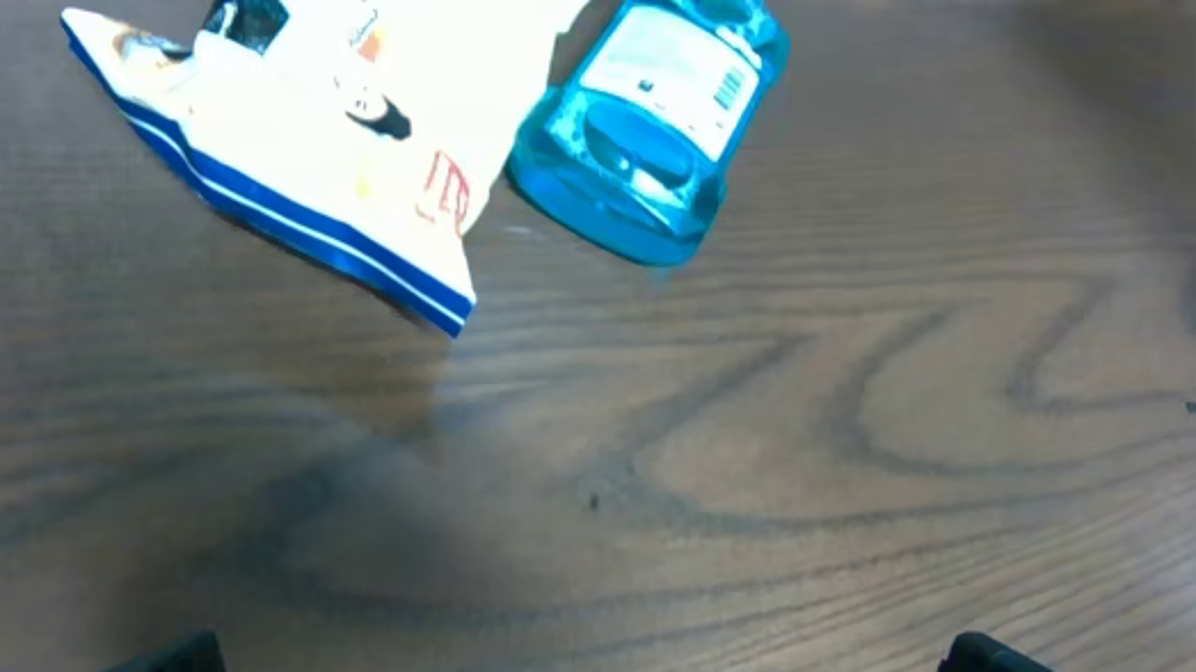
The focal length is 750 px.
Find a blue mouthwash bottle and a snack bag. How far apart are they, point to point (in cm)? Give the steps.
Blue mouthwash bottle: at (630, 136), depth ≈ 26.0 cm
Snack bag: at (335, 110), depth ≈ 20.5 cm
Gap across the image ≈ 8.7 cm
Depth gap = 26.0 - 20.5 = 5.5 cm
Straight-line distance = √(gap across the image² + depth gap²) = √(8.7² + 5.5²) = 10.3 cm
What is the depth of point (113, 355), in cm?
21.1
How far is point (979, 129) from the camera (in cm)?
37.9
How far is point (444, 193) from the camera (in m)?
0.211
